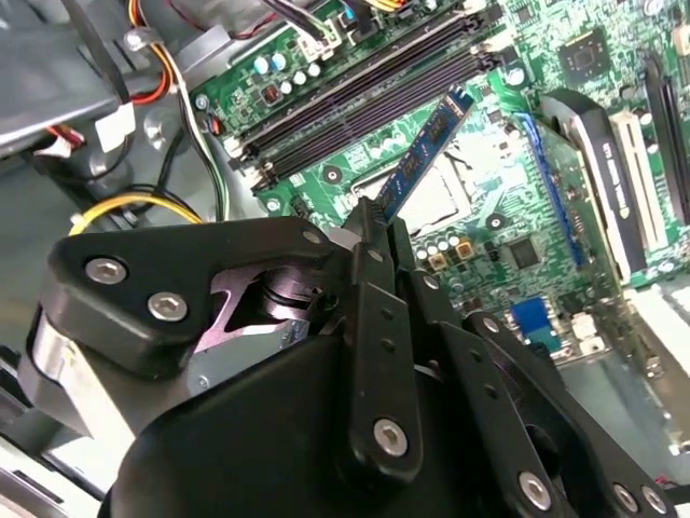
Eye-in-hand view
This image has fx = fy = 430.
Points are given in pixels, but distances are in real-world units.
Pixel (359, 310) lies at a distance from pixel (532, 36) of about 196 millimeters.
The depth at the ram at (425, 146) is 163 millimeters.
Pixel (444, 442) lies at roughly 78 millimeters from the camera.
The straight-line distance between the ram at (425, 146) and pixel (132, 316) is 126 millimeters.
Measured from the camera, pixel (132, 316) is 68 millimeters away.
